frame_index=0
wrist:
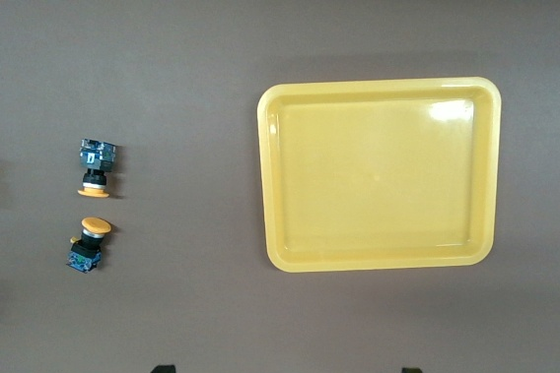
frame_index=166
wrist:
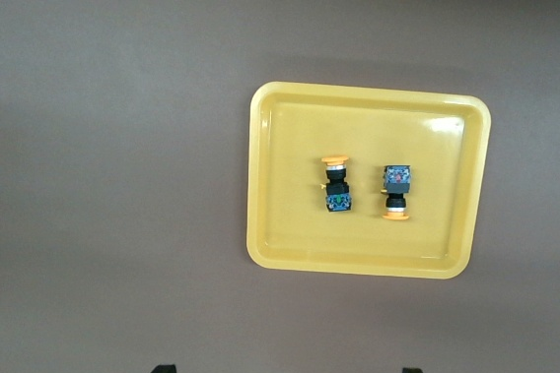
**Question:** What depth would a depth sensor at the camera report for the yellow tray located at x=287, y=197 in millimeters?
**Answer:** 575 mm

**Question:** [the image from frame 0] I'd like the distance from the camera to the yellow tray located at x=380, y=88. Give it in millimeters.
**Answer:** 516 mm

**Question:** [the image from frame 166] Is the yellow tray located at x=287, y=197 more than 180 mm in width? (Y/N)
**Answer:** Y

